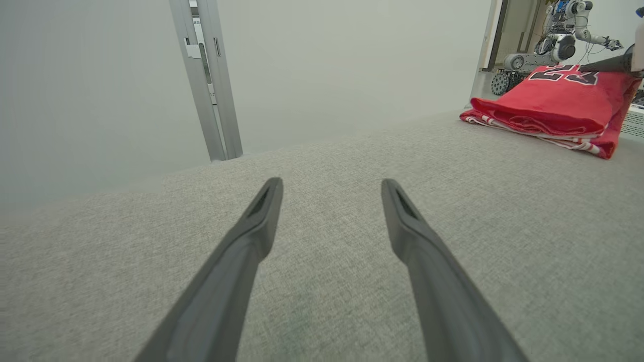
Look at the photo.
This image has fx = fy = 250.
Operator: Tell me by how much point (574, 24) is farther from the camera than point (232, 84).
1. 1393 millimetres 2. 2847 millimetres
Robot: 1
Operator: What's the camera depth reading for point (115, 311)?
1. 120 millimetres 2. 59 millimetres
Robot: 1
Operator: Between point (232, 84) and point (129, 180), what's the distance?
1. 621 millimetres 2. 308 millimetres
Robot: 2
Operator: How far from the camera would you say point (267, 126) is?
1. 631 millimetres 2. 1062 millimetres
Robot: 1
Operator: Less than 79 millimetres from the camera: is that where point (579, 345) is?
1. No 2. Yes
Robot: 1
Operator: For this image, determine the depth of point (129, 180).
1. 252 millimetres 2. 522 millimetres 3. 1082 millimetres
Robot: 2
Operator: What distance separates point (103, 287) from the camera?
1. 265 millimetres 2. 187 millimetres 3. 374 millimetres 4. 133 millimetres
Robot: 4
